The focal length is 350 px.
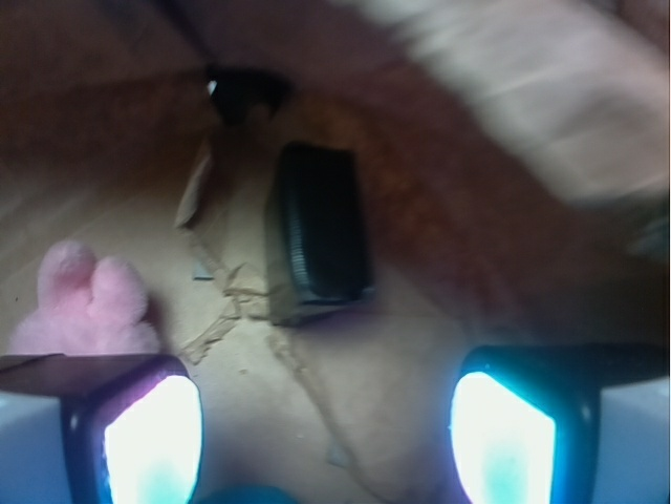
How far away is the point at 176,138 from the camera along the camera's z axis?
0.145 m

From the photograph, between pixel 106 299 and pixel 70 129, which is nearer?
pixel 106 299

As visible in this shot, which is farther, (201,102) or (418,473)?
(201,102)

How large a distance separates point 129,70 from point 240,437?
0.391 ft

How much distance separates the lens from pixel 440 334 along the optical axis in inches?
4.97

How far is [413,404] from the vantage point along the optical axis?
11.7 cm

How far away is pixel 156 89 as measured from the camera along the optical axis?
136 millimetres

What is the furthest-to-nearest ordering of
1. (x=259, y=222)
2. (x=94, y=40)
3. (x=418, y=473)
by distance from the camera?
(x=259, y=222) > (x=418, y=473) > (x=94, y=40)

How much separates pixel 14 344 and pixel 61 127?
8.4 centimetres

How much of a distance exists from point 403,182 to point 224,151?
0.075m

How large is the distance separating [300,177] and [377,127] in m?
0.051

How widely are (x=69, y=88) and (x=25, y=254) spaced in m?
0.065

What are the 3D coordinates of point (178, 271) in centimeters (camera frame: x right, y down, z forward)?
(-5.3, 0.5, 12.9)

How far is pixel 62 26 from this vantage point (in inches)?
3.18

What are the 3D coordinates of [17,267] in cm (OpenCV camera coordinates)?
(-11.4, 0.4, 12.2)

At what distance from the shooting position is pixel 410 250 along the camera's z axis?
134 millimetres

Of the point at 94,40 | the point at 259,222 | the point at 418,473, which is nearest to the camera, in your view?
the point at 94,40

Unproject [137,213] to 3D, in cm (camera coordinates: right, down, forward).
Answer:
(-7.2, -1.7, 13.6)

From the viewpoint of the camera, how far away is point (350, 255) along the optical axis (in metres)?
0.092

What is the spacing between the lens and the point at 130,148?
5.45 inches

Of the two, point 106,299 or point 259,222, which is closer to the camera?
point 106,299

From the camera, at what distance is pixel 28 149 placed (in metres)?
0.122
